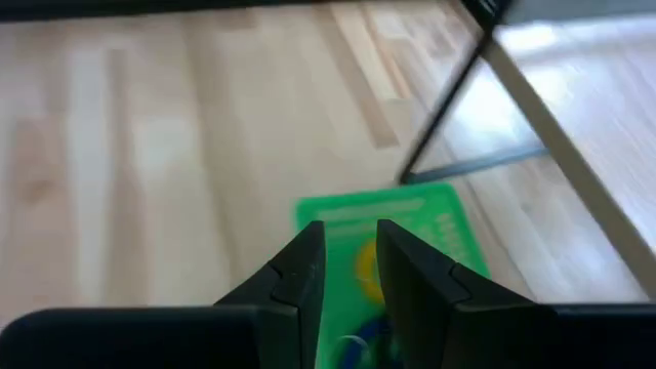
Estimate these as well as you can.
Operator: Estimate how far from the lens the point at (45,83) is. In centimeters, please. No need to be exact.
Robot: 28 cm.
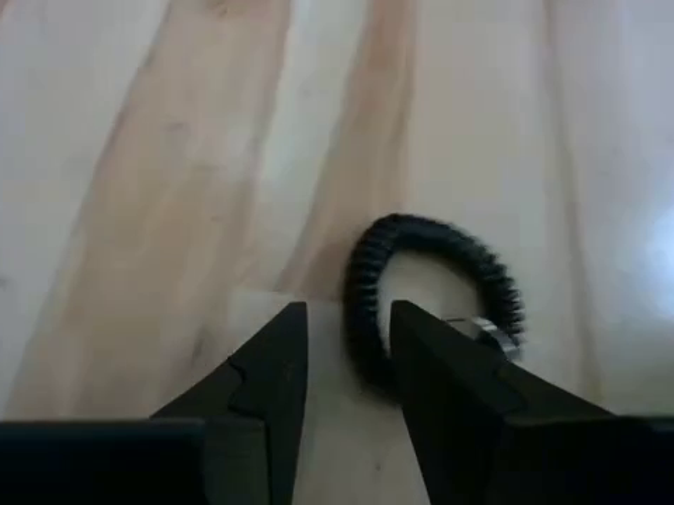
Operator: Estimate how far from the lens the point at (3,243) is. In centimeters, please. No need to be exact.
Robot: 11 cm.
